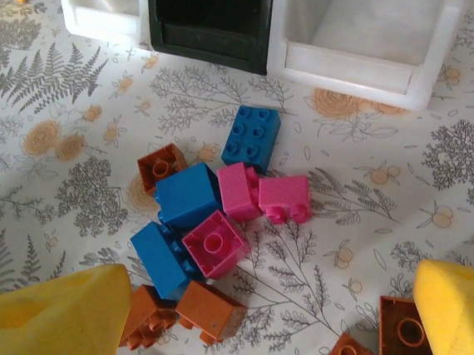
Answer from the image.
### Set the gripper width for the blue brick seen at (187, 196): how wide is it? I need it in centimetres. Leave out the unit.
4.3

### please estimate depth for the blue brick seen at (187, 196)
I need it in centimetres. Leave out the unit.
22.1

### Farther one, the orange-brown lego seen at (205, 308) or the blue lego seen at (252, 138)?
blue lego

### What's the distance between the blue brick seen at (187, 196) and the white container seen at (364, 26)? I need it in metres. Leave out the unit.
0.216

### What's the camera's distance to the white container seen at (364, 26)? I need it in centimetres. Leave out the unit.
29.3

